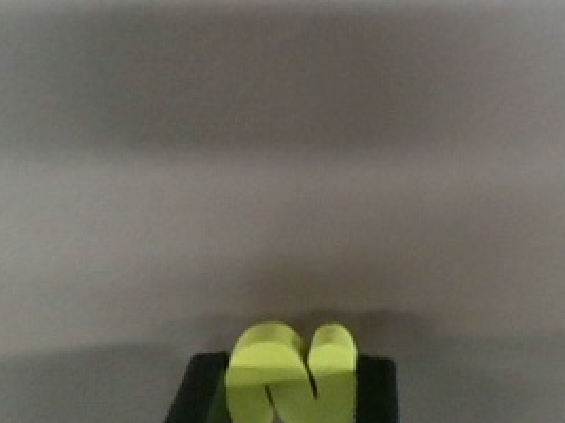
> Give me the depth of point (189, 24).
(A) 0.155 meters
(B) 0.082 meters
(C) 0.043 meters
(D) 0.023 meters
A
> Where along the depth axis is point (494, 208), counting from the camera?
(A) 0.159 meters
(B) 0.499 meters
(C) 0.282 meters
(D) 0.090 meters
A
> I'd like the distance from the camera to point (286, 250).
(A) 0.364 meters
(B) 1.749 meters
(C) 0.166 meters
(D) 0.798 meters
C
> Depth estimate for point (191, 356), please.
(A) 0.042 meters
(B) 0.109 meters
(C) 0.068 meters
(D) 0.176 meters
D
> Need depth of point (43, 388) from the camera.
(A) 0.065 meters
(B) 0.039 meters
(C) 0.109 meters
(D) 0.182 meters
D
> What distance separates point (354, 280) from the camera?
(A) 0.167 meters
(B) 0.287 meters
A
